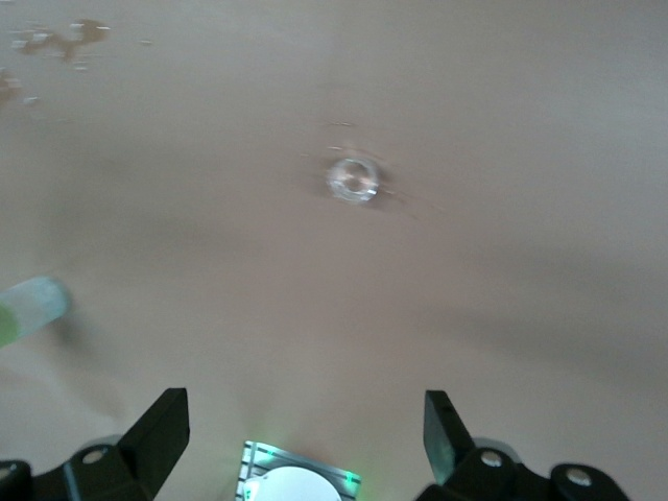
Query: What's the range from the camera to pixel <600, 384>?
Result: 20.4 inches
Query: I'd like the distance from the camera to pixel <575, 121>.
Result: 16.9 inches
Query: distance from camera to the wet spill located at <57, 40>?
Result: 19.9 inches
